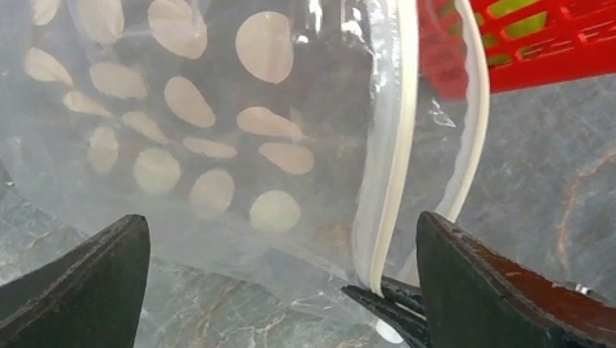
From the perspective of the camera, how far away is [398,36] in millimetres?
154

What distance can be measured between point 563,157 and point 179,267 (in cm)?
32.5

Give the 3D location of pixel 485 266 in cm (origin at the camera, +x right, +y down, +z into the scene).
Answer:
(3.4, 1.8, 10.7)

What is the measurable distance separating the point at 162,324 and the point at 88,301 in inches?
10.89

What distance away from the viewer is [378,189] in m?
0.18

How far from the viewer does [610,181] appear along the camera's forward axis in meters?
0.48

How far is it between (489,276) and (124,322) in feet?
0.26

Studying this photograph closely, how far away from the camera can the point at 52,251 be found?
0.35 metres

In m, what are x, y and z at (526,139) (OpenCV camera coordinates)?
(0.179, -0.029, 0.462)

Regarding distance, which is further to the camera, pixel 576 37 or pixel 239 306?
pixel 239 306

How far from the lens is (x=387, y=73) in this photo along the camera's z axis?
160 mm

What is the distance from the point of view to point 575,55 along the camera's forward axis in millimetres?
286

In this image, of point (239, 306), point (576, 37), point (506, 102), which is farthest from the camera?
point (506, 102)

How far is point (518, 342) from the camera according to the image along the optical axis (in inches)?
3.43

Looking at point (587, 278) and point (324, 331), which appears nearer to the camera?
point (324, 331)

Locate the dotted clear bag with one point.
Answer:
(172,41)

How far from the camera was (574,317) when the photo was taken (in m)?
0.08

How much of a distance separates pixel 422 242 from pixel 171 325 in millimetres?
264
